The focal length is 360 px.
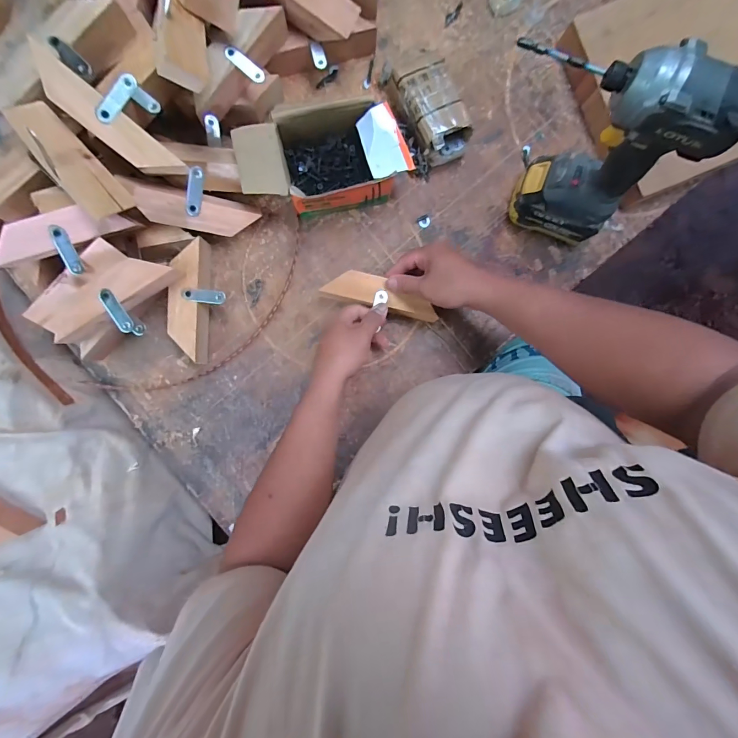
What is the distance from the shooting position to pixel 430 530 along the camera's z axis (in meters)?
0.198

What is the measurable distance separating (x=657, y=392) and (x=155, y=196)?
1.814 ft

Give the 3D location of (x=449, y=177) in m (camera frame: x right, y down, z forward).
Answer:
(0.115, -0.272, 0.515)

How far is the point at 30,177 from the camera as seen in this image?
0.418m

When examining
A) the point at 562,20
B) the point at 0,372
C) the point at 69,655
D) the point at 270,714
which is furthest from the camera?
the point at 562,20

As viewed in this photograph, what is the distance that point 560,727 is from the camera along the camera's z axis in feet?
0.410

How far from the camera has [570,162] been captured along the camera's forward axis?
0.438 metres

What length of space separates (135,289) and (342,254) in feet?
0.852

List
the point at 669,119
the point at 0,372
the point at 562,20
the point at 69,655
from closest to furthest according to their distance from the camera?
the point at 669,119 → the point at 69,655 → the point at 0,372 → the point at 562,20

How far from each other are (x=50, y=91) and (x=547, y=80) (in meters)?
0.604

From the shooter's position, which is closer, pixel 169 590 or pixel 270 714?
pixel 270 714

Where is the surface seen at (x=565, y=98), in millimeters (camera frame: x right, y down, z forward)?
(281, -387, 518)

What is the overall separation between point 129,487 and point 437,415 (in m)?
0.434

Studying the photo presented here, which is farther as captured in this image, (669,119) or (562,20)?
(562,20)

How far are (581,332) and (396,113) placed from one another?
40.6cm

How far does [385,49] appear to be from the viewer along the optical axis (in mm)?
510

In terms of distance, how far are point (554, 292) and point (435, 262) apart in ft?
0.425

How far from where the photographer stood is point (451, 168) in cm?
51.5

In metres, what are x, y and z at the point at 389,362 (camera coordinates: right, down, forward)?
(0.029, -0.009, 0.512)

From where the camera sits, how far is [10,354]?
0.490 meters

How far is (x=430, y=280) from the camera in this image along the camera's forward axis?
0.420m

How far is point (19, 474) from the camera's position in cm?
46.4
